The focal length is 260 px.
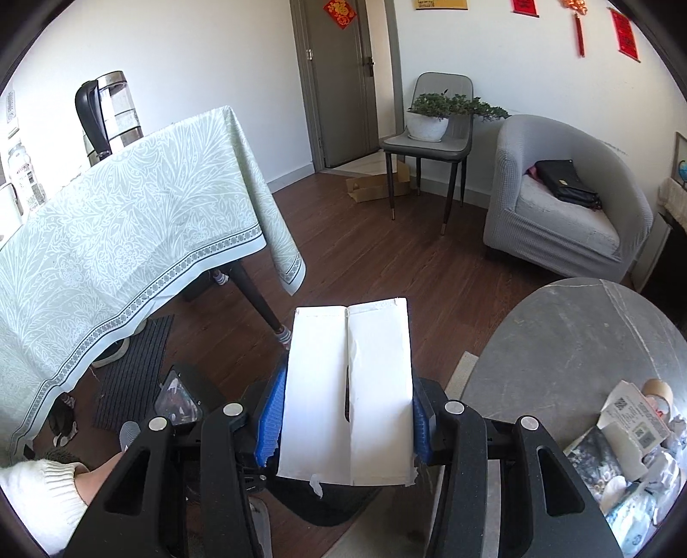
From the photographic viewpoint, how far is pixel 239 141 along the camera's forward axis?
39.1 cm

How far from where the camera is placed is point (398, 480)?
68 millimetres

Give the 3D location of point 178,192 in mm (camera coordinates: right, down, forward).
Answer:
(-273, -161, 356)

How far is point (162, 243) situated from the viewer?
36.9cm

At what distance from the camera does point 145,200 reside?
31.5 cm

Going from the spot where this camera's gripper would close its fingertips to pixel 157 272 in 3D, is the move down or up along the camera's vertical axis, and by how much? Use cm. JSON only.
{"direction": "up", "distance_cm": 6.6}

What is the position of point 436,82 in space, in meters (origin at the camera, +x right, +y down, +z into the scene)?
(0.523, -1.165, 1.071)

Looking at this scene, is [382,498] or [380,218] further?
[380,218]

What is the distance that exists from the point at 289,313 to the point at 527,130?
133.9 centimetres

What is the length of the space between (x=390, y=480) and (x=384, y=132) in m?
3.09

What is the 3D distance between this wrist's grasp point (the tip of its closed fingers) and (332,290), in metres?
0.91

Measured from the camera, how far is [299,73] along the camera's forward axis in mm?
1558

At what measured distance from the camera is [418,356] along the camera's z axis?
778 mm

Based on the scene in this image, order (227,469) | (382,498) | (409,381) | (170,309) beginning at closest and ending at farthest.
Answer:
1. (227,469)
2. (409,381)
3. (382,498)
4. (170,309)

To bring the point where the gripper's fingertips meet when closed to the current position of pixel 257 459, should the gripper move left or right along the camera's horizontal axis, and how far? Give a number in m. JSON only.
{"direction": "left", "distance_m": 0.027}

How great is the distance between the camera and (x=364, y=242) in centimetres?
126.4

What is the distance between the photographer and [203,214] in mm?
406

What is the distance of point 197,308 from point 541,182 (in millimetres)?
1653

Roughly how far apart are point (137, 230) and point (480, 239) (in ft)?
4.49

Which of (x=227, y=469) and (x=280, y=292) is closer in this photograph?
(x=227, y=469)

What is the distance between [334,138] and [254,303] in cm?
200.1

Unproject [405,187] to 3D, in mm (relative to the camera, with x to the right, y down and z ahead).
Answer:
(411, -664, 1601)

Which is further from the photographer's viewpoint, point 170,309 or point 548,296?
point 170,309

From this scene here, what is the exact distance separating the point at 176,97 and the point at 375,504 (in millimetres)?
2065

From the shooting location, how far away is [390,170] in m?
1.25

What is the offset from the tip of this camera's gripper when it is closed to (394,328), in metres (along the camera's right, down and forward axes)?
(0.020, -0.021, -0.023)

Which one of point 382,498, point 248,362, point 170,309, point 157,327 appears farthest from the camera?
point 170,309
